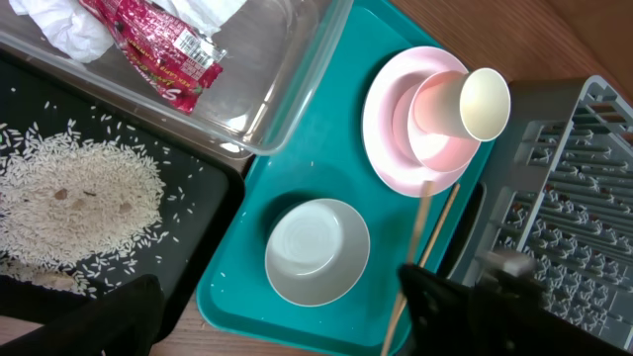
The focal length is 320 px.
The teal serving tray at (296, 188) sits 0.37 meters from the camera.
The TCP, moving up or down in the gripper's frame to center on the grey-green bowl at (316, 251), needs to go 0.18 meters down.
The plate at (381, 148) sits 0.39 meters from the camera.
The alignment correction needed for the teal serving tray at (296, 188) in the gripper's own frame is 0.02 meters to the left and 0.10 meters down.
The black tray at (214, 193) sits 0.34 meters from the camera.
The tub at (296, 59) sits 0.34 meters from the camera.
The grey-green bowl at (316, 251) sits 0.39 meters from the camera.
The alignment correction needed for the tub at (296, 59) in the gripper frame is 0.02 meters to the left and 0.04 meters up.
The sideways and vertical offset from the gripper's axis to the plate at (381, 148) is 0.08 meters to the right and 0.07 meters down.
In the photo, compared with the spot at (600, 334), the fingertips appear higher.
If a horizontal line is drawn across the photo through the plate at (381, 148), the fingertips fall below it.
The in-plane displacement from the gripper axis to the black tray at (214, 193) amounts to 0.11 meters to the left and 0.09 meters down.
